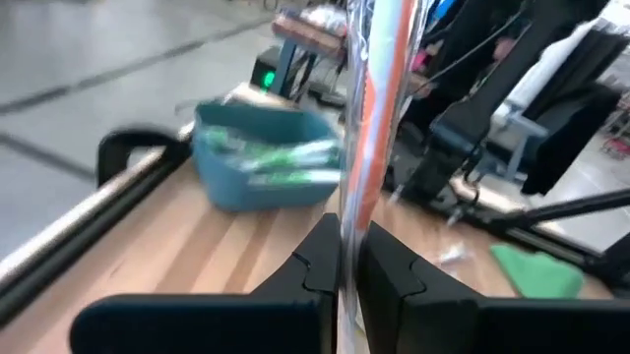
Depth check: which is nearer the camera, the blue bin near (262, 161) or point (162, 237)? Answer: point (162, 237)
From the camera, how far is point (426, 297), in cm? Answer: 5.6 cm
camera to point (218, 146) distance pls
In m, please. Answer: 0.400 m
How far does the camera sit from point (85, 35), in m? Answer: 2.533 m
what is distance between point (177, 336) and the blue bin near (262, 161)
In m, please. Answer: 0.386 m
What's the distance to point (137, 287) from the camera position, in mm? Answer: 274 mm
